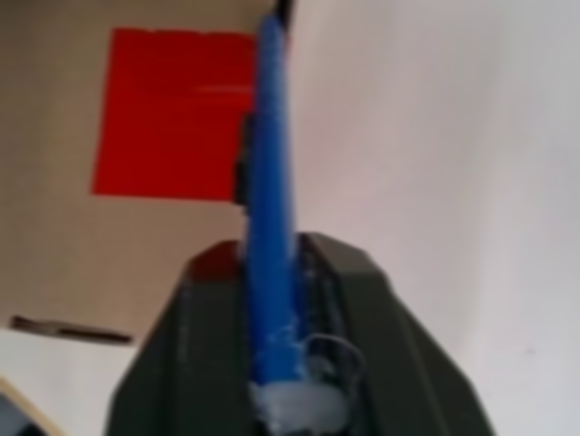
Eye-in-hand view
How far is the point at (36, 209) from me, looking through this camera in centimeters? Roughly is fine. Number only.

14

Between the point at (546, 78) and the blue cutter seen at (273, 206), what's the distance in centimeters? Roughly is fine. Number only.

17

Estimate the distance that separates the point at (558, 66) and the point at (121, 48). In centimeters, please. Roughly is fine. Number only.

16

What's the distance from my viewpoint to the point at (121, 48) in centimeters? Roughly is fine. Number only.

14

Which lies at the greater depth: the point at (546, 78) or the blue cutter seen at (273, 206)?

point at (546, 78)

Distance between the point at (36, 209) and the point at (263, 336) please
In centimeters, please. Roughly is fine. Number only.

9

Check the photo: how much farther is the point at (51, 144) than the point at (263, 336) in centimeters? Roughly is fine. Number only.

7

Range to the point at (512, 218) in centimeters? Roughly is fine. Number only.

22

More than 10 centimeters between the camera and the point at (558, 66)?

yes

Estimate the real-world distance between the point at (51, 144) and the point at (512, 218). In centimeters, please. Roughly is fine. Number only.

16

